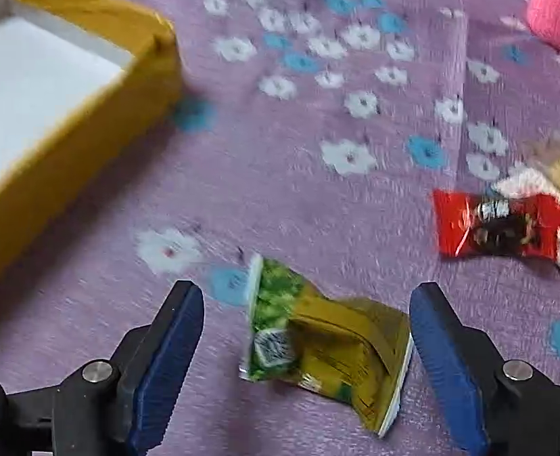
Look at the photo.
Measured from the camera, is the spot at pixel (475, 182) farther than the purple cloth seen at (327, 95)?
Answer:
no
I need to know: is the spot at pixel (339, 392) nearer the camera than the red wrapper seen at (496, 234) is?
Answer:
yes
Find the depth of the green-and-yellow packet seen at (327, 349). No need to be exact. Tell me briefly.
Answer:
Depth: 14 centimetres.
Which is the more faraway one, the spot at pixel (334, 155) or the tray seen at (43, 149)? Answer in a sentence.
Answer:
The spot at pixel (334, 155) is more distant.
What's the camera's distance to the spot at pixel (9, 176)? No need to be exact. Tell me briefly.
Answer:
Roughly 13 centimetres from the viewpoint.
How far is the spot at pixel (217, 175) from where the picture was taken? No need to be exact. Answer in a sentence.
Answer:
I'd estimate 19 centimetres.
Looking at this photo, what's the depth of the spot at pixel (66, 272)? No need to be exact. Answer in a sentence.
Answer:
Its depth is about 16 centimetres.
